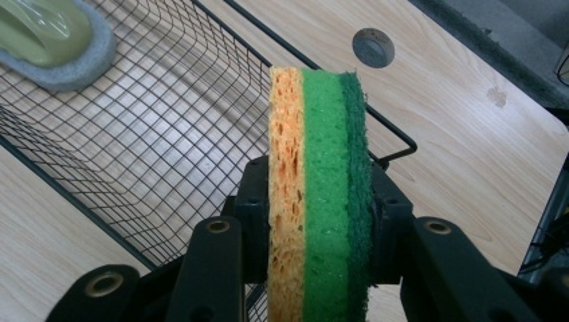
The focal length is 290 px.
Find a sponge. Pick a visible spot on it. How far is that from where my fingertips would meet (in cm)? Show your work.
Where the fingertips would meet: at (307, 177), depth ≈ 11.2 cm
Sponge: at (318, 160), depth ≈ 7.6 cm
Forward = object depth - fingertip depth = 7.6 - 11.2 = -3.6 cm
Right of the fingertips ≈ 0.0 cm
Down from the fingertips ≈ -0.7 cm
Distance = √(forward² + right² + down²) = √((-3.6)² + 0.0² + (-0.7)²) = 3.7 cm
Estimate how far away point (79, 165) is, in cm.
23.4
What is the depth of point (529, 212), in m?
0.304
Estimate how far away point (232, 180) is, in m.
0.255
